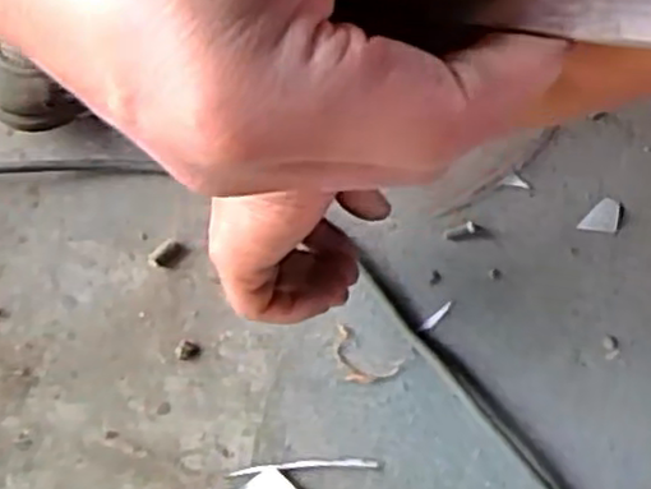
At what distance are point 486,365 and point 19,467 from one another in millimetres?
267

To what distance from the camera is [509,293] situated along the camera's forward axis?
20.18 inches

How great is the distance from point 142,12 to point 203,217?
387 millimetres

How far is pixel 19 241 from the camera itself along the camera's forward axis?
52.8 cm

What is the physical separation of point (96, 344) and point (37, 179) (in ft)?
0.36

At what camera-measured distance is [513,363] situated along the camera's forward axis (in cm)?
50.4

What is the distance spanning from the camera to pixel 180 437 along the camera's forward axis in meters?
0.50

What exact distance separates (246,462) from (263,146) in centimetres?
37.4

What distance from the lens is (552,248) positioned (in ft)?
1.71

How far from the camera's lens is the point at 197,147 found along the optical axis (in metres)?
0.15

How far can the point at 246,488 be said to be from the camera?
49.3 cm

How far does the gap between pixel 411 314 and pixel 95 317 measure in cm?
18.4

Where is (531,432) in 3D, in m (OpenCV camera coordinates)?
(0.119, 0.107, 0.493)

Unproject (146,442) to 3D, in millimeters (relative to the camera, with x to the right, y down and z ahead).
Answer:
(-97, 109, 501)

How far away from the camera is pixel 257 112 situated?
14.8 centimetres

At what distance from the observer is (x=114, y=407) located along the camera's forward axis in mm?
511

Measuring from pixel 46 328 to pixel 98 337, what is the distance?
1.21 inches

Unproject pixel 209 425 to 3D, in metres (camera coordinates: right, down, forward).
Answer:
(-0.063, 0.101, 0.503)
